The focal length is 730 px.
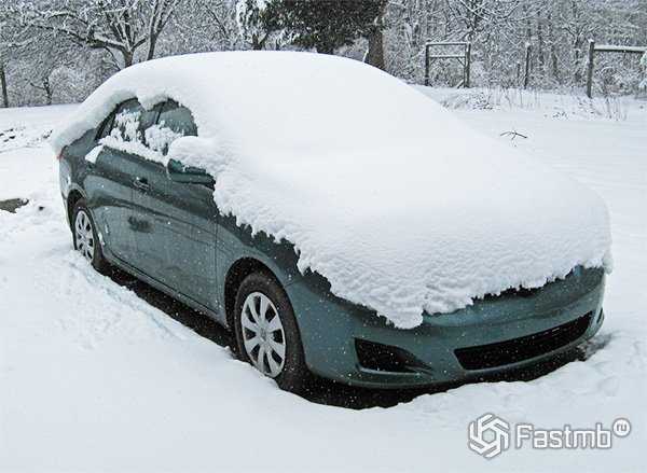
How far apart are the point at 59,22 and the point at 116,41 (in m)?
1.49

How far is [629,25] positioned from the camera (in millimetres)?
29109

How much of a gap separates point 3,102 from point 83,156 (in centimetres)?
1908

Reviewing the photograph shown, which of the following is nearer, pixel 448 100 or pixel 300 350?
pixel 300 350

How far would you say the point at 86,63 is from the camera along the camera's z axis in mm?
22609

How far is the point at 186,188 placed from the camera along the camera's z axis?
163 inches

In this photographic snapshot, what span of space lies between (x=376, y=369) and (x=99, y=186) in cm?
285

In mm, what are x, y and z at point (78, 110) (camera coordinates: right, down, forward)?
(-1937, -996, 5742)

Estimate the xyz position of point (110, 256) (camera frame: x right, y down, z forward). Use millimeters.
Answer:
(-1546, 149, 5277)

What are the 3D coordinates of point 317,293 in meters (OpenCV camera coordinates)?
(-0.03, 0.25, 3.23)

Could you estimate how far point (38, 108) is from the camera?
18781 millimetres

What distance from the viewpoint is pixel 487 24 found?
2712cm

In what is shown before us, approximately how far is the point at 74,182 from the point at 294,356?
2.99m

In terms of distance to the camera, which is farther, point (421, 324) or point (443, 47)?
point (443, 47)

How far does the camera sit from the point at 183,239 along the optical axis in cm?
418

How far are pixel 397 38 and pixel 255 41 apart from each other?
36.4 ft

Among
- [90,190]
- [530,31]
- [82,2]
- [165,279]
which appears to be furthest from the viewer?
[530,31]

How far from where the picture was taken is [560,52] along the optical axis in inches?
1320

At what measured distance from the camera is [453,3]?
28703mm

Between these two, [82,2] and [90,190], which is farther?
[82,2]

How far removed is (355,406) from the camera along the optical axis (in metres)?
3.51

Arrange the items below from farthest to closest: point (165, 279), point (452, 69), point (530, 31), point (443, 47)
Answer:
point (530, 31)
point (443, 47)
point (452, 69)
point (165, 279)

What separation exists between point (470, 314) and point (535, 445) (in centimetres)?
59
